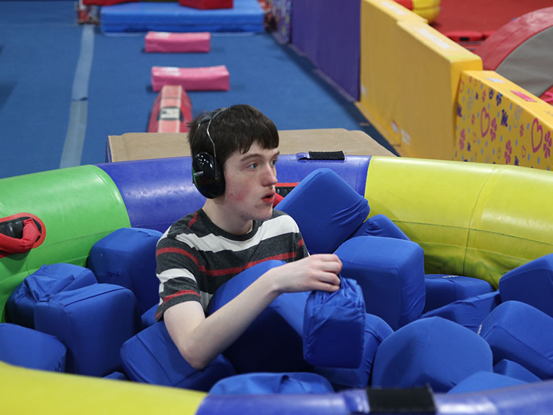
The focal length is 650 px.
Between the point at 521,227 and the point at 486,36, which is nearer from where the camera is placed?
the point at 521,227

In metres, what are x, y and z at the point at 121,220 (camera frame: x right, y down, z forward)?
(-0.48, 0.04, 2.03)

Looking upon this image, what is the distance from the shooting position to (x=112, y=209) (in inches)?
79.7

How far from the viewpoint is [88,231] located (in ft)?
6.41

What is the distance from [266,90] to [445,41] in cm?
226

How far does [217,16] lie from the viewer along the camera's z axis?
25.1 feet

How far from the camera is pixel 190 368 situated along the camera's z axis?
1299mm

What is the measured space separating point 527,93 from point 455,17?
10.9ft

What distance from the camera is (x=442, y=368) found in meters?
1.28

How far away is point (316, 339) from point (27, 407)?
499 mm

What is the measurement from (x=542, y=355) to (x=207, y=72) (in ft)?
15.3

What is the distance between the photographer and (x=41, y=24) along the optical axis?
797 centimetres

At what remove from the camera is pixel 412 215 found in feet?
6.94

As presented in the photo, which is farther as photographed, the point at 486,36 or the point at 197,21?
the point at 197,21

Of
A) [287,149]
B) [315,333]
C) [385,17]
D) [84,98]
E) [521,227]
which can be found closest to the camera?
[315,333]

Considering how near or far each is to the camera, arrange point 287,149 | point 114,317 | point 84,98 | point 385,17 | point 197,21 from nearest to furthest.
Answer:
1. point 114,317
2. point 287,149
3. point 385,17
4. point 84,98
5. point 197,21

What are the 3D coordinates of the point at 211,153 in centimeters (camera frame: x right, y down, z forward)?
(-14, -11, 137)

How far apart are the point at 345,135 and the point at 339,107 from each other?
214cm

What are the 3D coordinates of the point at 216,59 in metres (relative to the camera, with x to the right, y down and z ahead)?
(-0.61, -1.51, 6.66)

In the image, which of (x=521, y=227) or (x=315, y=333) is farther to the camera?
(x=521, y=227)

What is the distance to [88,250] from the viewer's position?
6.41 feet

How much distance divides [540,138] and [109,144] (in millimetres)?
1864

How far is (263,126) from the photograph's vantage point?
1.35 m
